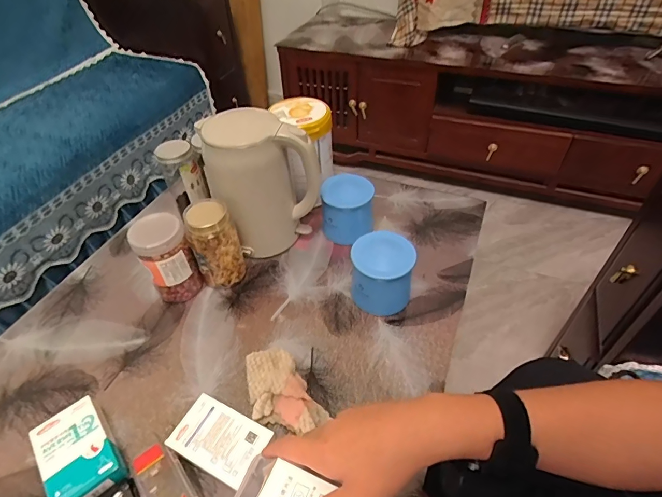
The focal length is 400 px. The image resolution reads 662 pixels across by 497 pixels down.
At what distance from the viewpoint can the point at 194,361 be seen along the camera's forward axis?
611 millimetres

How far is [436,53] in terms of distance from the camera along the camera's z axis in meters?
1.356

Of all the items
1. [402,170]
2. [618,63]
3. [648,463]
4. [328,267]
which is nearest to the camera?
[648,463]

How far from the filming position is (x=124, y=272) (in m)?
0.748

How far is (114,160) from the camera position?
4.235 feet

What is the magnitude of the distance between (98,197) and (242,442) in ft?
3.508

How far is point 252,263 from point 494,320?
81.9 centimetres

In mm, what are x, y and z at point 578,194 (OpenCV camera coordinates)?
(905, -198, 1448)

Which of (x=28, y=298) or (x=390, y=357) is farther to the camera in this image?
(x=28, y=298)

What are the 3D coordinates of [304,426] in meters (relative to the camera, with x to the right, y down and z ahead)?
(-0.033, 0.226, 0.504)

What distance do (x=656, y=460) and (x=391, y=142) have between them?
4.458 ft

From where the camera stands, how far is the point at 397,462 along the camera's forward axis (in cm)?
31.7

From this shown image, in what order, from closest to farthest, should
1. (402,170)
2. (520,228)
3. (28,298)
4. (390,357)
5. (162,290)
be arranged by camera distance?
(390,357) → (162,290) → (28,298) → (520,228) → (402,170)

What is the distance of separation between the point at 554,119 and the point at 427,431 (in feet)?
4.502

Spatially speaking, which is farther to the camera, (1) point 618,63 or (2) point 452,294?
(1) point 618,63

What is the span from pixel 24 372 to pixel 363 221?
606mm

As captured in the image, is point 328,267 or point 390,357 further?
point 328,267

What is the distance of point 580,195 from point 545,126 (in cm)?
30.5

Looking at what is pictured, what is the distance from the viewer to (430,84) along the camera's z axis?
4.439 feet

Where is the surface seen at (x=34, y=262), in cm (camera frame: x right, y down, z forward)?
(-83.6, 4.0, 111.9)

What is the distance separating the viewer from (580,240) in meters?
1.440

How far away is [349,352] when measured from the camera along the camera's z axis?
61.6 centimetres

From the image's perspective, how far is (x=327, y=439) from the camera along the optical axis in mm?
354
